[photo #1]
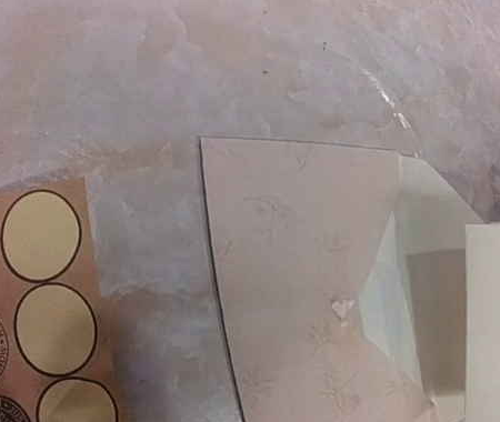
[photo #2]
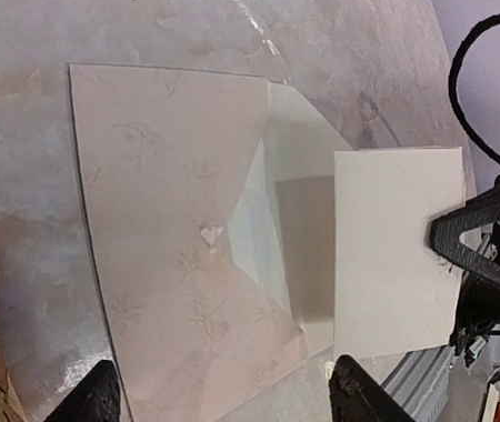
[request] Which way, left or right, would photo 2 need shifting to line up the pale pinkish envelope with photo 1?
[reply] Right.
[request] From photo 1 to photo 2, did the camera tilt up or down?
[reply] Down.
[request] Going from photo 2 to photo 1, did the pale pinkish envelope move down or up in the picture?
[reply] Down.
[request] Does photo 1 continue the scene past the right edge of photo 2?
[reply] No.
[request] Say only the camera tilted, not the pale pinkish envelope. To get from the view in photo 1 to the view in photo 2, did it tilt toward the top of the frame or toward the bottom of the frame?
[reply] Toward the bottom of the frame.
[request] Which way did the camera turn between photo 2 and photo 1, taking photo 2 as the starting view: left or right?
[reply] Left.
